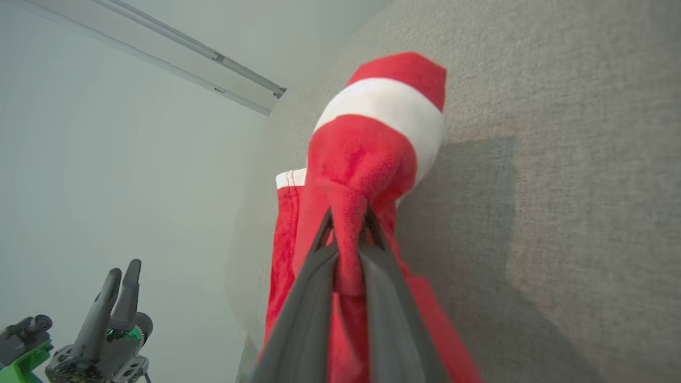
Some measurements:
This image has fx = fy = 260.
> checking depth order, the spot at pixel (549, 144) or the spot at pixel (297, 40) nearer the camera?
The spot at pixel (549, 144).
> For the log: distance between the spot at pixel (276, 67) and the spot at pixel (514, 179)?
39.9 in or so.
> i need the depth for the spot at pixel (346, 115)
3.7 in, roughly.
